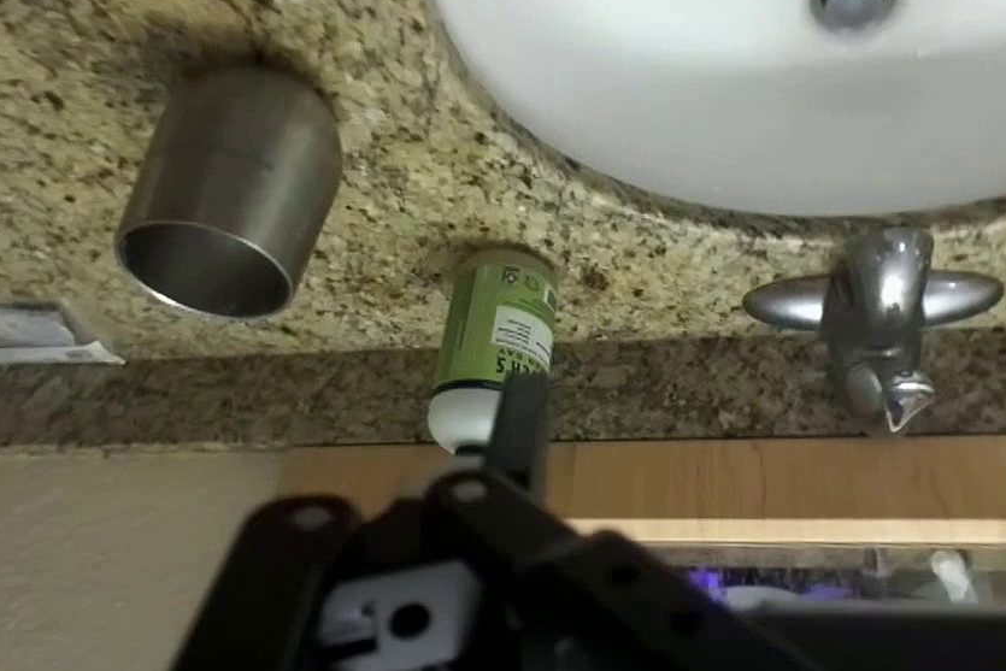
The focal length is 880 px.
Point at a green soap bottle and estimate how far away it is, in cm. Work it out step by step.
Position in the image: (499, 339)
Endpoints: (478, 445), (518, 250)
Size in the image = sqrt((518 - 478)^2 + (445 - 250)^2) = 199 px
Real size ≈ 12.6 cm
Distance from the camera = focal length * real size / size in the image = 880 * 12.6 / 199 = 55.7 cm
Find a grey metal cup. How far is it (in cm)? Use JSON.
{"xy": [246, 169], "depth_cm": 40.0}
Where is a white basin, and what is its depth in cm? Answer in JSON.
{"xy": [884, 133], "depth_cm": 49.1}
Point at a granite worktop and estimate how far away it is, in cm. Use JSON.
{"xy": [390, 230], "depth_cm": 56.2}
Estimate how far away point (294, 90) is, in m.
0.437
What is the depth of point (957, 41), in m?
0.441
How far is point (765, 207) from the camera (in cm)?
54.1
